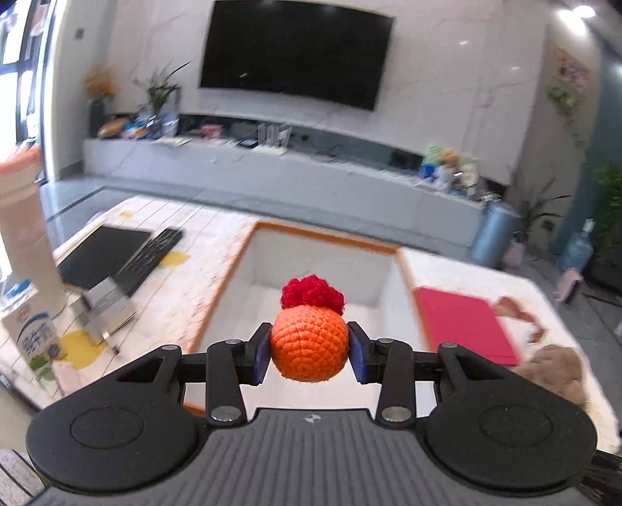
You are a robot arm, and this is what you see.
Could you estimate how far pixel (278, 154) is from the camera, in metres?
1.7 m.
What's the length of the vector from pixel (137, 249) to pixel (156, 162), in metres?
1.6 m.
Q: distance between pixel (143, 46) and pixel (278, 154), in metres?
1.4 m.
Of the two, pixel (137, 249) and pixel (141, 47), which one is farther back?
Pixel (141, 47).
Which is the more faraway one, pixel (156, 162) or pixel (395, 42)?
Pixel (156, 162).
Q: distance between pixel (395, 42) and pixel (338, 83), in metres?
0.5 m.
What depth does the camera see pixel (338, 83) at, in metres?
1.5 m.
